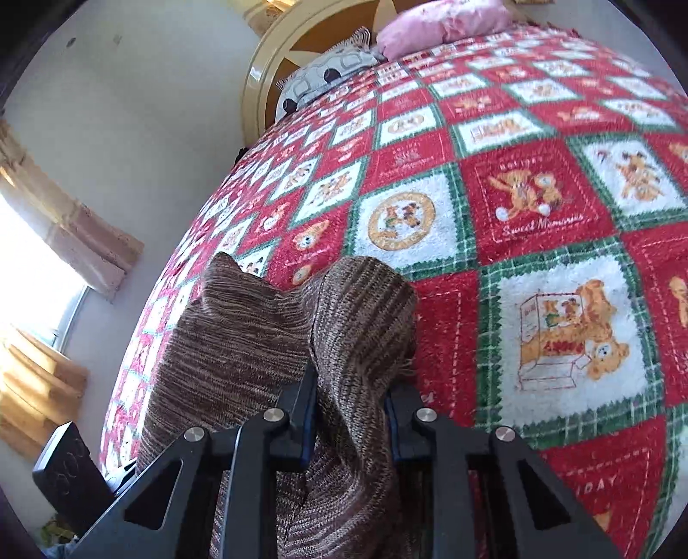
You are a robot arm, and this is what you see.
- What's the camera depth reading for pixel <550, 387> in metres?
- ~0.078 metres
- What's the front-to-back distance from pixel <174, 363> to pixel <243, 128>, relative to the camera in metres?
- ~1.260 metres
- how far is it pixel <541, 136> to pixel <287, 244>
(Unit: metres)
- ~0.256 metres
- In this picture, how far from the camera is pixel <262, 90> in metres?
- ~1.157 metres
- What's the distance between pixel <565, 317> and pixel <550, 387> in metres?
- ~0.033 metres
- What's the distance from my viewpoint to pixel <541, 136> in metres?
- ~0.140 metres
